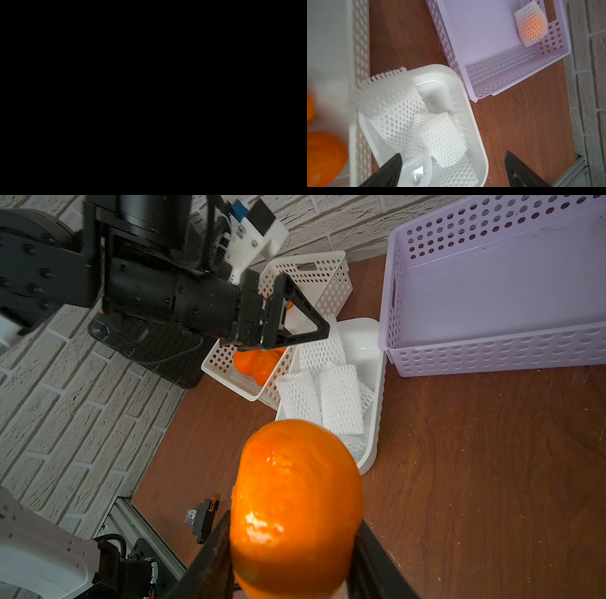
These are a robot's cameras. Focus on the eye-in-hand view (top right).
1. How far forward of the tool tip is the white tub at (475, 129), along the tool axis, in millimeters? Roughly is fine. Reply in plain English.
The remaining forward travel before the fingers are even with the white tub at (475, 129) is 91 mm.
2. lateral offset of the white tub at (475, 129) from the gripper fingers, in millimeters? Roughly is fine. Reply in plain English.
The off-center distance of the white tub at (475, 129) from the gripper centerline is 41 mm right.
